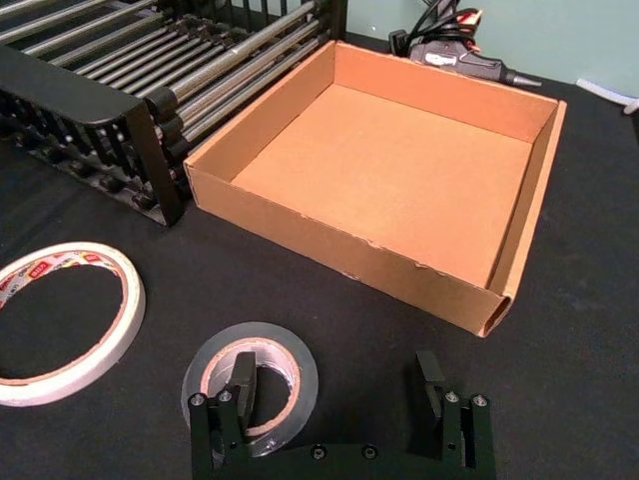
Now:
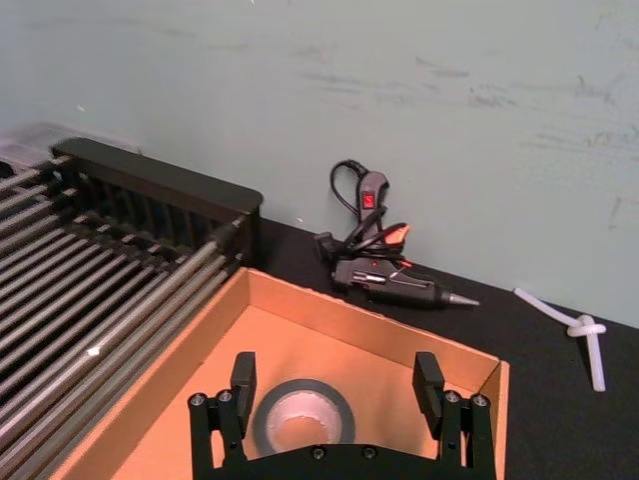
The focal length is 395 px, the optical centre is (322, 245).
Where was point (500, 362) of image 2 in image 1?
[558, 104]
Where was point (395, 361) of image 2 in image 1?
[460, 120]
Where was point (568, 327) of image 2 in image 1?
[625, 106]
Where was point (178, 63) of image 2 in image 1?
out of view
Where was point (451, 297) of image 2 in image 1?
[515, 79]
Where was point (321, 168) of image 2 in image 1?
out of view
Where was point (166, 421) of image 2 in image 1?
[276, 145]
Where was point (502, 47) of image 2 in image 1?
out of view
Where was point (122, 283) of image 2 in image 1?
hidden
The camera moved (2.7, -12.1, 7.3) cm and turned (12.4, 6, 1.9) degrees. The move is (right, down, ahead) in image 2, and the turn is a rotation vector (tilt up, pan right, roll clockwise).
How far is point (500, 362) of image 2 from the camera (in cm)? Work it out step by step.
Same point in image 1: (558, 104)
Lens distortion: small
Corrected for the turn = (558, 104) rotated by (-12.4, -6, -1.9) degrees = (492, 193)
Shift in y = 193 − 362 = -169 px
Pixels from centre = 193 − 245 = -52 px
Depth = (focal length × move down − pixels from centre × move ahead) ÷ shift = (395 × (-12.1) − (-52) × 7.3) ÷ (-169) = (-4779.5 − (-379.6)) ÷ (-169) = -4399.9 ÷ (-169) = 26.0 cm
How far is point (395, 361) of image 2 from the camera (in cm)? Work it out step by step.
Same point in image 1: (460, 120)
Lens distortion: small
Corrected for the turn = (460, 120) rotated by (-12.4, -6, -1.9) degrees = (408, 208)
Shift in y = 208 − 361 = -153 px
Pixels from centre = 208 − 245 = -37 px
Depth = (focal length × move down − pixels from centre × move ahead) ÷ shift = (395 × (-12.1) − (-37) × 7.3) ÷ (-153) = (-4779.5 − (-270.1)) ÷ (-153) = -4509.4 ÷ (-153) = 29.5 cm
